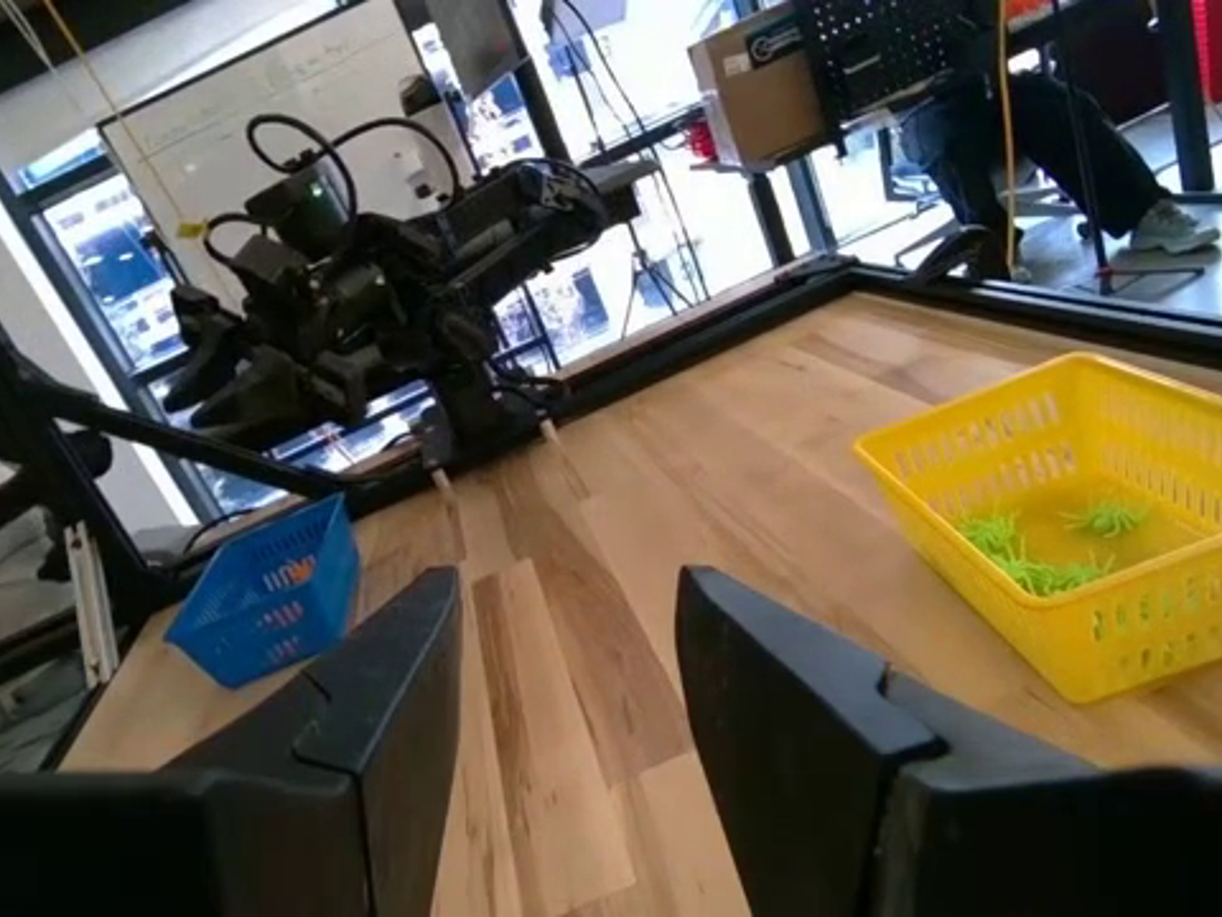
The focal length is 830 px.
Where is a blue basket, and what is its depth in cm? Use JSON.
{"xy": [263, 615], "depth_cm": 53.3}
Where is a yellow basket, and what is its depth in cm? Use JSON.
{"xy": [1088, 431], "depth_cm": 37.3}
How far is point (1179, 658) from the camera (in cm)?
26.8
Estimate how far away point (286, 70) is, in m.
2.877
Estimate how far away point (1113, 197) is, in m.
2.653
